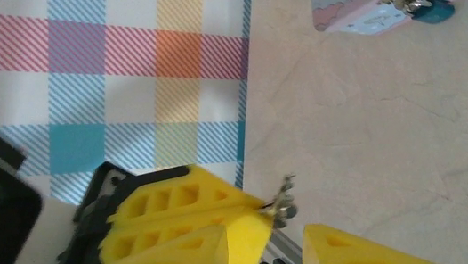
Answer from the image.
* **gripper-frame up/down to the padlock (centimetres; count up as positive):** +1.9
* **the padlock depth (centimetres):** 28.9
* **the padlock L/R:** right
